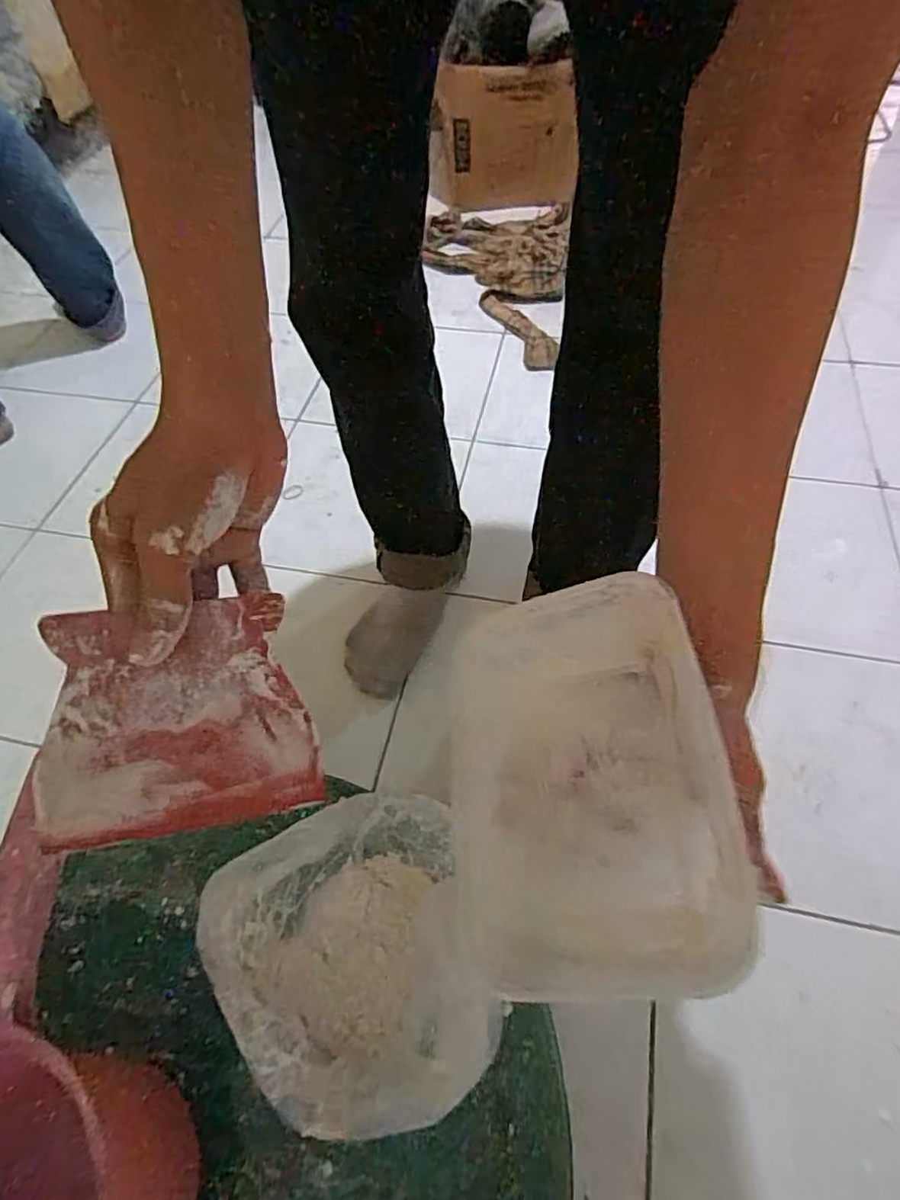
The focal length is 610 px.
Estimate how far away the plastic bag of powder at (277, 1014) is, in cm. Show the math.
Edge pixels: (310, 814), (397, 1134)
Real span: about 16.6 cm
Span in the image = sqrt((397 - 310)^2 + (1134 - 814)^2) = 332 px
Depth = focal length * real span / span in the image = 610 * 16.6 / 332 = 30.5 cm
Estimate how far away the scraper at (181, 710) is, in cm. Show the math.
Edge pixels: (31, 782), (325, 783)
Real span: about 14.0 cm
Span in the image = sqrt((325 - 31)^2 + (783 - 782)^2) = 294 px
Depth = focal length * real span / span in the image = 610 * 14.0 / 294 = 29.0 cm
